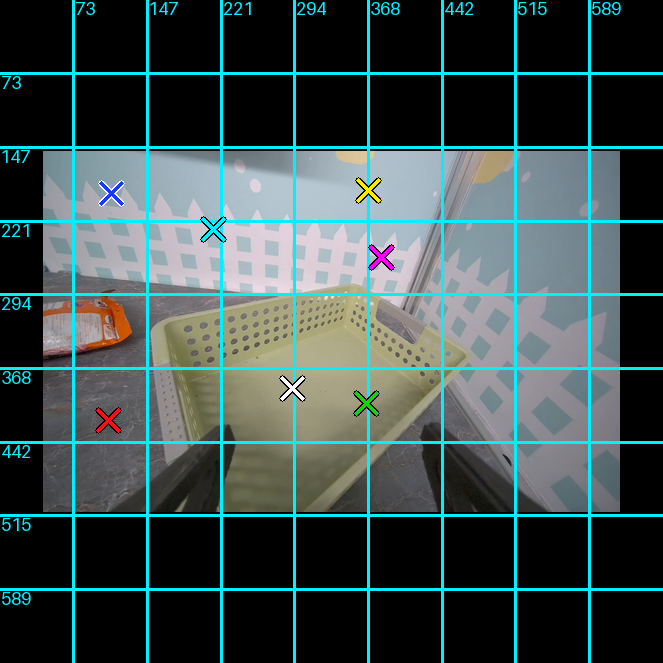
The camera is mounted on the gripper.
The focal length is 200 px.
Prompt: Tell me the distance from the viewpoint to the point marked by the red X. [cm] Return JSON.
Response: {"result_cm": 20.0}

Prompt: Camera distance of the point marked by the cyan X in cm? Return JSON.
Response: {"result_cm": 42.7}

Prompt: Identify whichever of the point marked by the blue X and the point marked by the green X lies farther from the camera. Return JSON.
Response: {"result": "point marked by the blue X"}

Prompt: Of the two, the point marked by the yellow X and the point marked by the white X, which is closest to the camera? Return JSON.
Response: {"result": "point marked by the white X"}

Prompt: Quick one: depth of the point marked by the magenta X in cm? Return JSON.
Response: {"result_cm": 48.8}

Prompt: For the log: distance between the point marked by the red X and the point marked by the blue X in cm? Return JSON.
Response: {"result_cm": 41.8}

